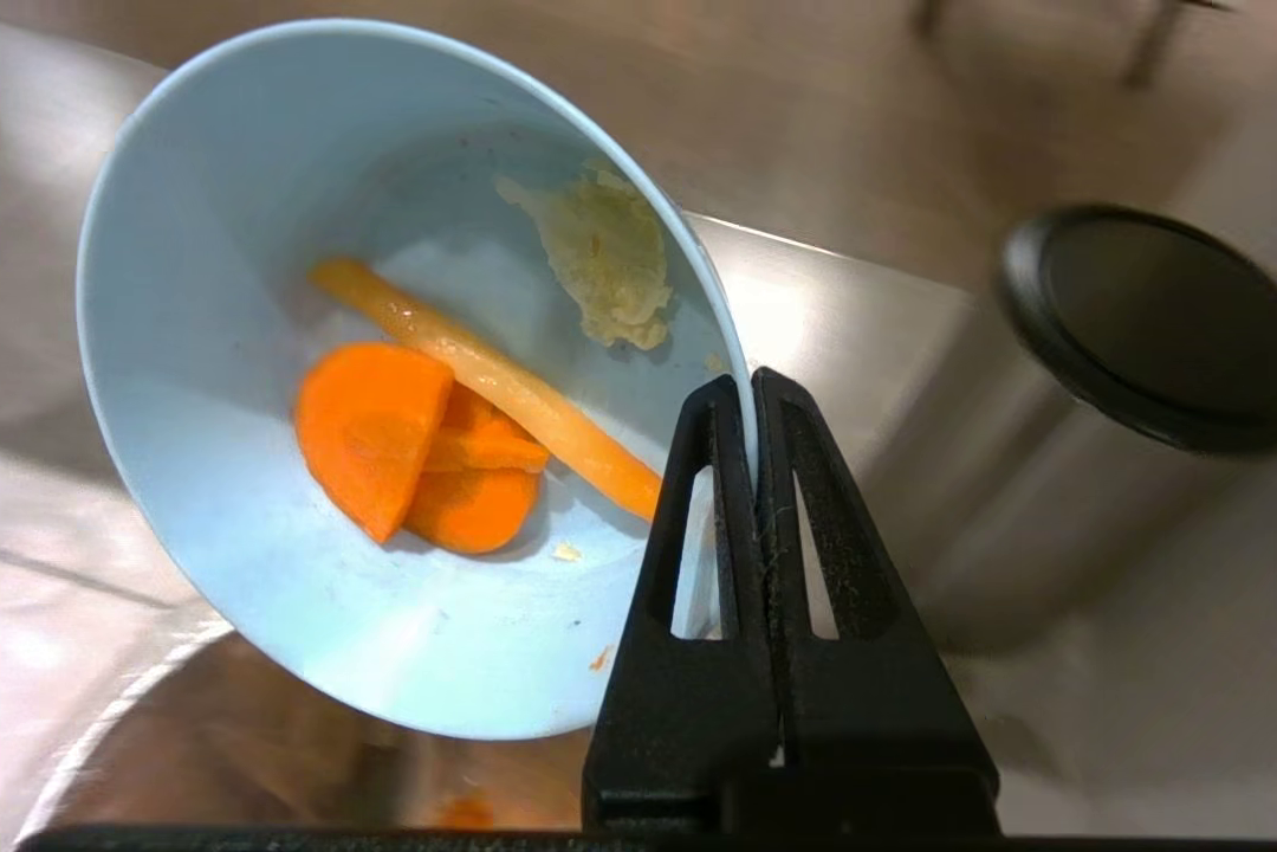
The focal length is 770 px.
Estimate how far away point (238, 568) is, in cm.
16.0
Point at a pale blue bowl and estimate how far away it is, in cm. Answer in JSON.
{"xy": [317, 146], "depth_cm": 14.3}
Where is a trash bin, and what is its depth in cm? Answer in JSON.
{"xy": [1136, 370], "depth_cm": 42.4}
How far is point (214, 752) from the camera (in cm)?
30.5
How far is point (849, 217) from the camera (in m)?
1.023
